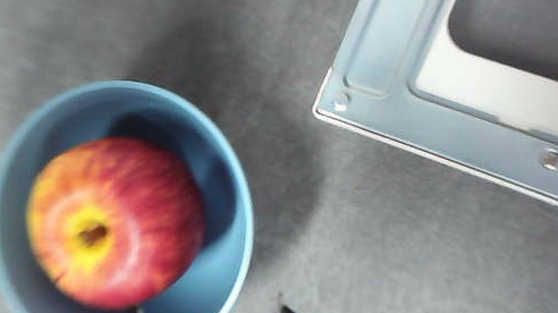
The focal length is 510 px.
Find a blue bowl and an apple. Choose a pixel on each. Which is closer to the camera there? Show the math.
Blue bowl: at (186, 312), depth ≈ 23.5 cm
Apple: at (116, 220), depth ≈ 20.1 cm
Depths: 20.1 < 23.5
Answer: apple
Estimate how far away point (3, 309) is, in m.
0.30
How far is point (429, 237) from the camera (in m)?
0.23
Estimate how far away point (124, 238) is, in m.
0.20
